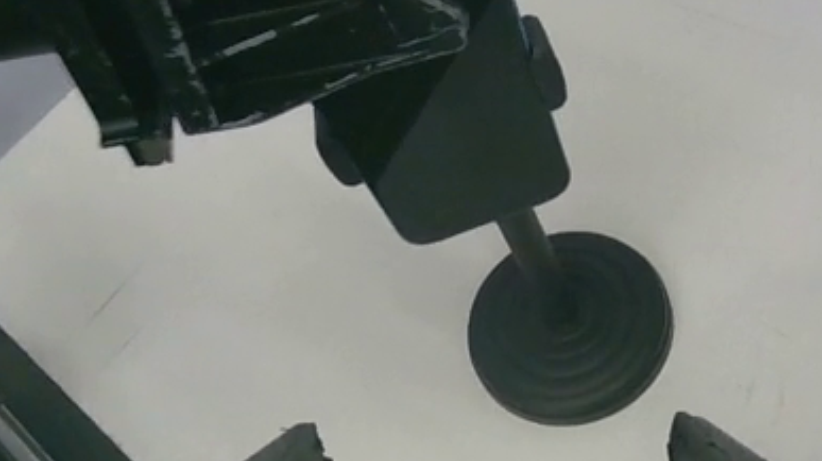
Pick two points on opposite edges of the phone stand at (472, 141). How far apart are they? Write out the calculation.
Physical size: about 7.3 cm
Edges: (371, 189), (565, 98)
Size in the image = sqrt((565 - 371)^2 + (189 - 98)^2) = 214 px
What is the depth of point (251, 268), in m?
0.536
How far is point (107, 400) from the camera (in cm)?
51.6
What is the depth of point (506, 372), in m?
0.439
